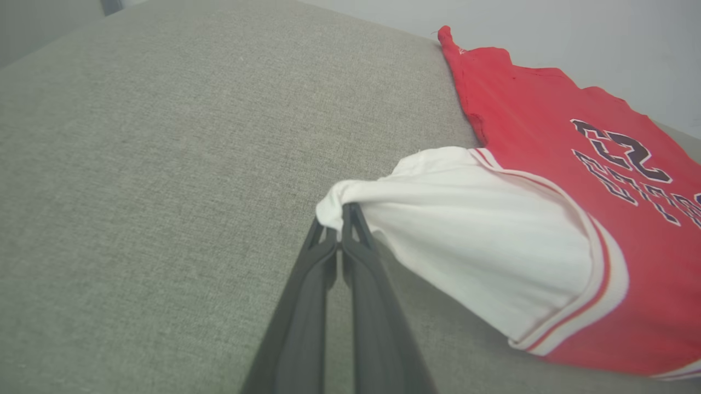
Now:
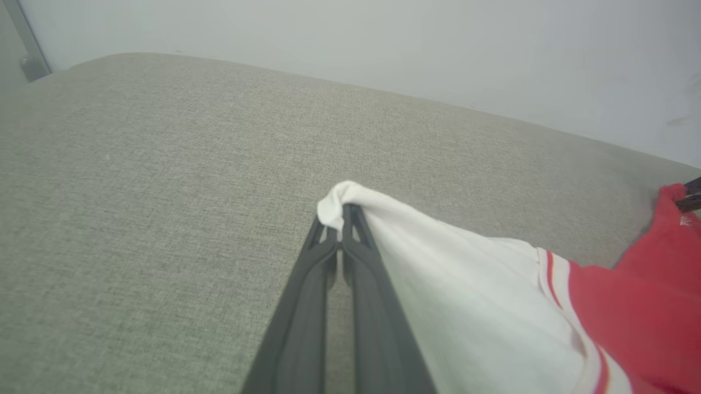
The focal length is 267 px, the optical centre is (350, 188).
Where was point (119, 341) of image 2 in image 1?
[286, 164]
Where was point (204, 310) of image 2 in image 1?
[336, 155]
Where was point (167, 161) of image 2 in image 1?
[287, 67]
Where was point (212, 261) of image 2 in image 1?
[335, 130]
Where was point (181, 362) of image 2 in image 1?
[327, 180]
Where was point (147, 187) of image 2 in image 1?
[278, 82]
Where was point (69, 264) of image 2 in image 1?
[240, 119]
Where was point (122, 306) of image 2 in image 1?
[283, 146]
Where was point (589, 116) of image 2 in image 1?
[627, 90]
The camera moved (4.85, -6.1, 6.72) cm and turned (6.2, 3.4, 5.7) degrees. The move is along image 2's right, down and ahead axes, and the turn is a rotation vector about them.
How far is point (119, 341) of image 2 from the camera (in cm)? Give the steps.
Match in image 1: (286, 164)
Lens distortion: too large to triangulate
Depth by eye ≈ 11.3 cm
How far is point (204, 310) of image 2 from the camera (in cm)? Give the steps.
Match in image 1: (336, 155)
Lens distortion: small
Without the rotation = (336, 155) rotated by (-6.2, -3.4, -5.7) degrees = (318, 186)
Shift in y = 186 - 310 = -124 px
Pixels from centre = 186 - 188 = -2 px
Depth = (focal length * move down - pixels from centre * move ahead) / shift = (267 * (-6.1) - (-2) * 6.72) / (-124) = (-1628.7 - (-13.44)) / (-124) = -1615.26 / (-124) = 13.0 cm
